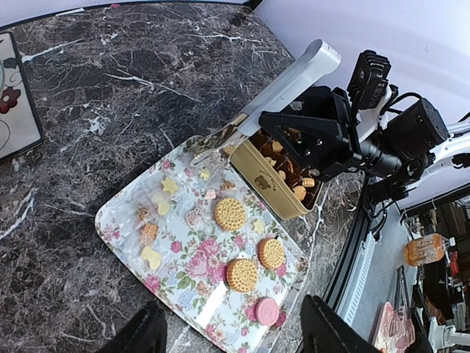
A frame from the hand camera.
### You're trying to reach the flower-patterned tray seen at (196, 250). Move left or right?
left

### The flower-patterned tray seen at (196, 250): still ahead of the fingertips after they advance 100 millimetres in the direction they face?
yep

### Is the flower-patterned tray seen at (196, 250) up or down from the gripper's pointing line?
down

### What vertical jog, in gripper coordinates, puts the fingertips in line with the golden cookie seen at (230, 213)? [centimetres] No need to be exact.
down: 10 centimetres

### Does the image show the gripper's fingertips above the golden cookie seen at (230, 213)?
nope

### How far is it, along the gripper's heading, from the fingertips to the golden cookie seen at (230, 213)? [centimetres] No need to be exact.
24 centimetres

